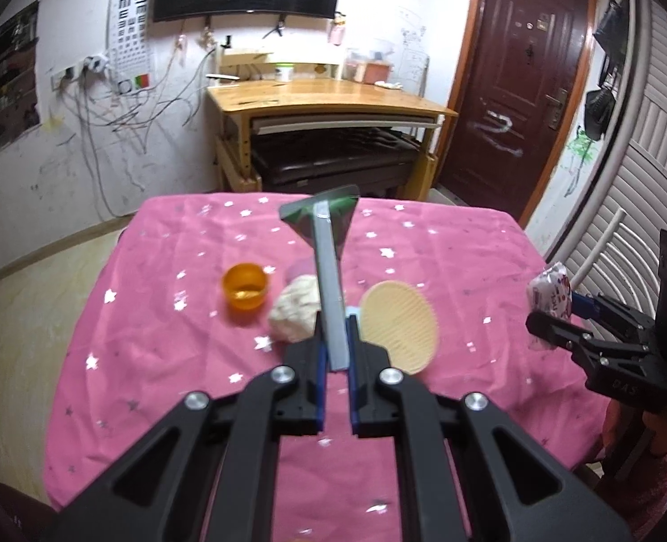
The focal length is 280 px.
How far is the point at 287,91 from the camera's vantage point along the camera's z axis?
93.6 centimetres

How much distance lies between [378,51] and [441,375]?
184.8 centimetres

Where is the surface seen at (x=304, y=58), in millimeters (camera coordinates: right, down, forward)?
(-166, -1169, 1186)

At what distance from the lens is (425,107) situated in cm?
106.4

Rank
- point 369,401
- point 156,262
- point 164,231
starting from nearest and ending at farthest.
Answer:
point 369,401, point 156,262, point 164,231

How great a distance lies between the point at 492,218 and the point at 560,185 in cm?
133.6

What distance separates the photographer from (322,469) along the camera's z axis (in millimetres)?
142

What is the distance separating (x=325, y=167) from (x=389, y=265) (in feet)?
2.95

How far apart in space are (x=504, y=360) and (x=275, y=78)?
1478 millimetres

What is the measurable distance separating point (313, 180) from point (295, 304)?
3.224 ft

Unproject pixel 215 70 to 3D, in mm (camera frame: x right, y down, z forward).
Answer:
(-598, -997, 1016)

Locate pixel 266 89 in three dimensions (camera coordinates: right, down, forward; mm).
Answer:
(-284, -757, 950)

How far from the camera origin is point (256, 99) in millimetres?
787

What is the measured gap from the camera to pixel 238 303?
0.702 ft

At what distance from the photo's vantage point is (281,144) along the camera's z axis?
1.13 meters

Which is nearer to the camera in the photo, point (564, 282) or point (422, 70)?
point (564, 282)

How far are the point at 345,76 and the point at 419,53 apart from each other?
0.71 meters

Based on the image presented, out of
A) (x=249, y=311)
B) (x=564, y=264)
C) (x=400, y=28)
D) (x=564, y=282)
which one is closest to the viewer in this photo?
(x=564, y=282)

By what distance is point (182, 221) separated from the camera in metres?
0.29

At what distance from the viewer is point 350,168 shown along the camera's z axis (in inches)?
45.39

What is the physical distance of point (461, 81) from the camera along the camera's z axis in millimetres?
1414

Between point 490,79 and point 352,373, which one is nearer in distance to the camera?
point 352,373
